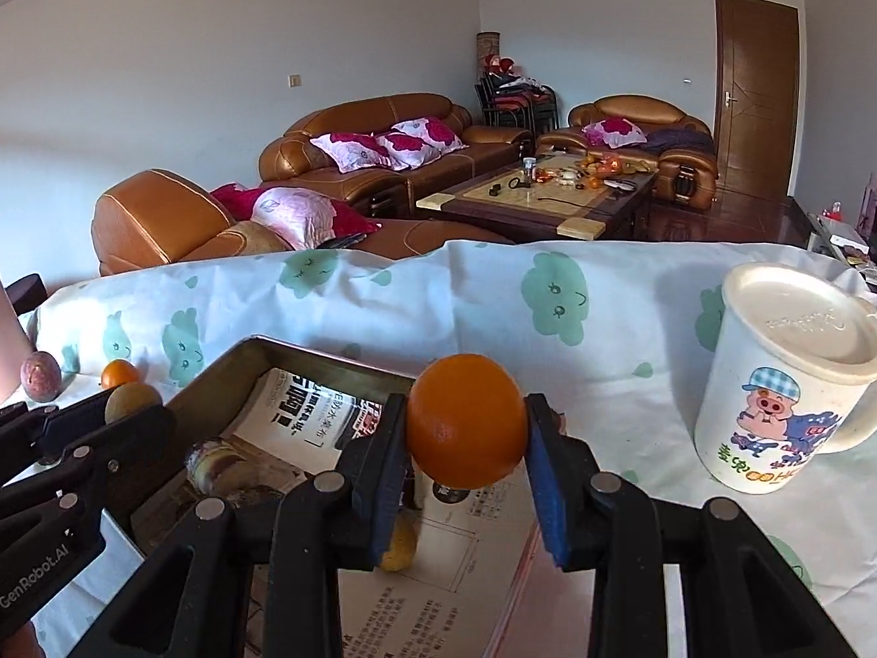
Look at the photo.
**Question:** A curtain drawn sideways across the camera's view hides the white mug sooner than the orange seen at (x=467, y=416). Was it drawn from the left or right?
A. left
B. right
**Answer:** B.

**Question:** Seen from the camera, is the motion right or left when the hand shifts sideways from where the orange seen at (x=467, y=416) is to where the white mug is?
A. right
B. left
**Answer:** A.

